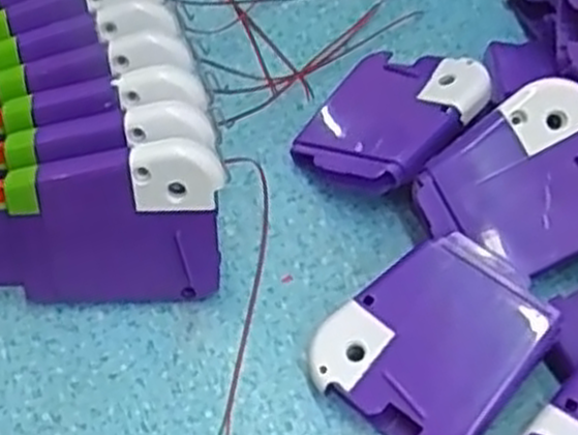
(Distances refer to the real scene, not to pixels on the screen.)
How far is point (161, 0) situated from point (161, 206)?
0.292ft

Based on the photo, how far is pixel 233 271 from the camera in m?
0.274

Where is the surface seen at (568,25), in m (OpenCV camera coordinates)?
(0.097, -0.067, 0.297)

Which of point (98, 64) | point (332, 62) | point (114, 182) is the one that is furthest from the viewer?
point (332, 62)

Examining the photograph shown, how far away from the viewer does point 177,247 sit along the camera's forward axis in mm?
252

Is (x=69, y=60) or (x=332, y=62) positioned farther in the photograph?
(x=332, y=62)

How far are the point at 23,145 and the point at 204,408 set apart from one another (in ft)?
0.322

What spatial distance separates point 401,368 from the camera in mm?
240

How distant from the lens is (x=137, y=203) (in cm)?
24.3

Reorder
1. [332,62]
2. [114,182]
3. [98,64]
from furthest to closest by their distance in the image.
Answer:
[332,62], [98,64], [114,182]

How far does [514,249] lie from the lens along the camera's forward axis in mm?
266

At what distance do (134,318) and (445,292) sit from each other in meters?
0.096

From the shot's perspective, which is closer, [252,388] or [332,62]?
[252,388]

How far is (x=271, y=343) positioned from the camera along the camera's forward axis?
260 mm

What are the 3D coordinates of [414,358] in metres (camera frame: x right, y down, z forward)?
(0.035, 0.040, 0.241)

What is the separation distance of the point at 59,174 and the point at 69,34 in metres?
0.060

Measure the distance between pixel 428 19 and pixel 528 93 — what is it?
3.52 inches

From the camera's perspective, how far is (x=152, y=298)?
264 millimetres

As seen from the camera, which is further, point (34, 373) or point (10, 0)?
point (10, 0)

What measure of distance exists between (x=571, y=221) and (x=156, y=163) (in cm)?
13.0

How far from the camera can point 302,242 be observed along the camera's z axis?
0.927 ft

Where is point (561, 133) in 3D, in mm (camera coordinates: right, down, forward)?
(85, -27, 267)

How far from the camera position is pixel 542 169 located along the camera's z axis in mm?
267
